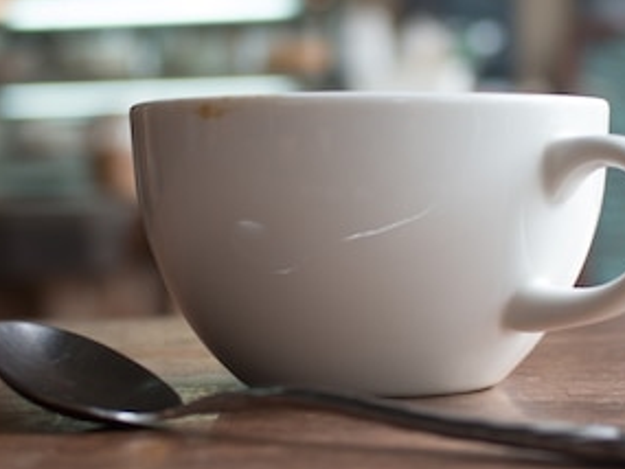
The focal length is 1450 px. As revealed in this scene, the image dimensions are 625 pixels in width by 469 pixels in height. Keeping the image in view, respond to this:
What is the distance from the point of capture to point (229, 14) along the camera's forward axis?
13.4 ft

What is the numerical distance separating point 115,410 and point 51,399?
20 mm

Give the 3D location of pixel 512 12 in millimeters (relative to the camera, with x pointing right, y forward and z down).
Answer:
(648, 4690, -722)

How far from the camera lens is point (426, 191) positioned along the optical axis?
0.46m

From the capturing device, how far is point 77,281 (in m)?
2.36

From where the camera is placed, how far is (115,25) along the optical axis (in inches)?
159

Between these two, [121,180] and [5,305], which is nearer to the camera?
[5,305]

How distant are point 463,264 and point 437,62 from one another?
270 cm

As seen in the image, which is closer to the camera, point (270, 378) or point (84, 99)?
point (270, 378)

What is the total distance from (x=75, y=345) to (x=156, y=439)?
9 centimetres

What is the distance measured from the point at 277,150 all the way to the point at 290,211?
0.02 metres

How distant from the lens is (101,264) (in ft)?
7.22

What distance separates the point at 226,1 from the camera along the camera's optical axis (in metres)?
4.09

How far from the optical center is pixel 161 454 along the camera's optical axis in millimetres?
393

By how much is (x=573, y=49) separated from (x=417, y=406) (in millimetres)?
4232

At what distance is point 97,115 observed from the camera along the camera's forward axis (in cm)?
409

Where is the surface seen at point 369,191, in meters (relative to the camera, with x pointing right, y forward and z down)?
(0.02, 0.46, -0.01)

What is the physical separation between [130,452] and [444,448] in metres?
0.08

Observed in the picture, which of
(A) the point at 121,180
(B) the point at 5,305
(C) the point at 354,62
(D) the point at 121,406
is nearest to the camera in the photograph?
(D) the point at 121,406

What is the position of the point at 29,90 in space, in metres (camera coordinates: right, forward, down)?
(-0.78, 4.02, -0.40)

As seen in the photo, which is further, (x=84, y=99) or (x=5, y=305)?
(x=84, y=99)

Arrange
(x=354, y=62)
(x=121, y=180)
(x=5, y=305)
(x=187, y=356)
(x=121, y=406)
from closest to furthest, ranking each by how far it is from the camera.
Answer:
1. (x=121, y=406)
2. (x=187, y=356)
3. (x=5, y=305)
4. (x=121, y=180)
5. (x=354, y=62)

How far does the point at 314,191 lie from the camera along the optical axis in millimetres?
464
